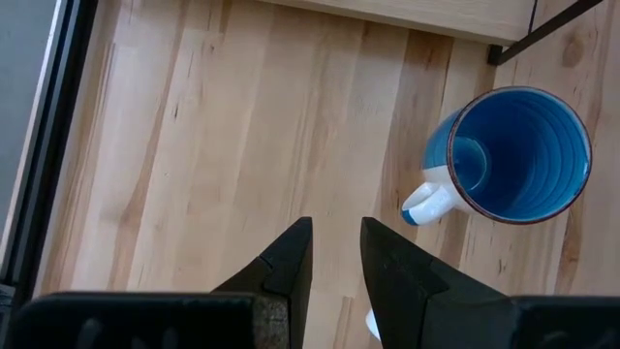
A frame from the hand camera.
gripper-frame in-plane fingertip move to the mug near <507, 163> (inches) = right by 6.0; down by 0.9
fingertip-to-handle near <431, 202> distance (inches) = 5.1
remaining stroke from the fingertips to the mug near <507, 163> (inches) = 6.0
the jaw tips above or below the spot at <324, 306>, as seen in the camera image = above
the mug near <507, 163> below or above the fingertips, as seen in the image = above
